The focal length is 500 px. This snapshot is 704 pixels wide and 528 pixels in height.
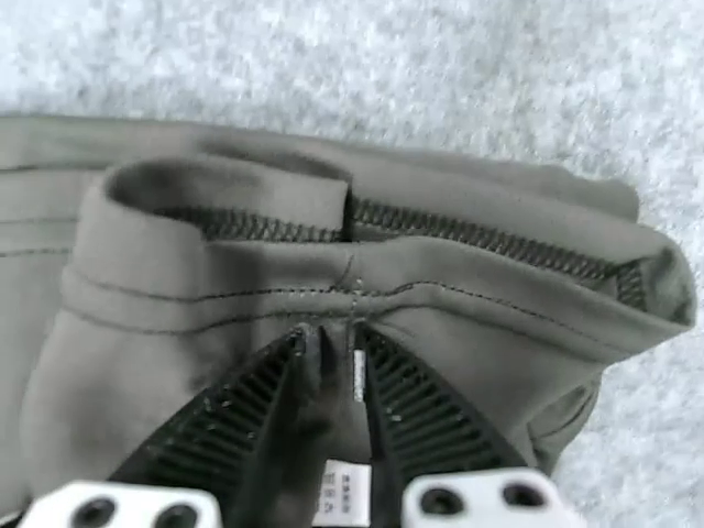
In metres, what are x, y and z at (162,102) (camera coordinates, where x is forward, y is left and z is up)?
(0.137, 0.048, 0.042)

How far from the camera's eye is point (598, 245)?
5.46 inches

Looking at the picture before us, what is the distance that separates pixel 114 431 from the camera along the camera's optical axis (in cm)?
12.5

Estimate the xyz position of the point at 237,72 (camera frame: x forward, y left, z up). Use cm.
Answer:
(14.0, 2.9, 5.2)

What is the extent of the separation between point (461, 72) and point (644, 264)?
0.076 m

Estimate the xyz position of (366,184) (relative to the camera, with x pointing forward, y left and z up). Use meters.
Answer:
(0.136, -0.007, 0.020)

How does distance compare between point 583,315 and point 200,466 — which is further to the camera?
point 583,315

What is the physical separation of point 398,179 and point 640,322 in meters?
0.076

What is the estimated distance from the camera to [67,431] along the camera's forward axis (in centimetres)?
12.3

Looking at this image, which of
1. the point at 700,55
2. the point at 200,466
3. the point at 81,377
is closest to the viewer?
the point at 200,466

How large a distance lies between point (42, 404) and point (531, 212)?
13.5cm

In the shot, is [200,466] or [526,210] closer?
[200,466]

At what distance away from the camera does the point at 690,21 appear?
0.154m

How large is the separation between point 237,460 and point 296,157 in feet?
0.257

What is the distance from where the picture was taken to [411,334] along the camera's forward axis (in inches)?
5.51

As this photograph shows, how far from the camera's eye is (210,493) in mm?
78

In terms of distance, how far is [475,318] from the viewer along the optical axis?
5.57 inches

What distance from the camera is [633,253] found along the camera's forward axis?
139 mm

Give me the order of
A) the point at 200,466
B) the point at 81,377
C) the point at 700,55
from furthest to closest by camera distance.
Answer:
the point at 700,55, the point at 81,377, the point at 200,466

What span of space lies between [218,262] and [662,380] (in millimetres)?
151

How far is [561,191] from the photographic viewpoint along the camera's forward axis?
5.61 inches

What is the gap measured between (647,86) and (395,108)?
0.262 ft
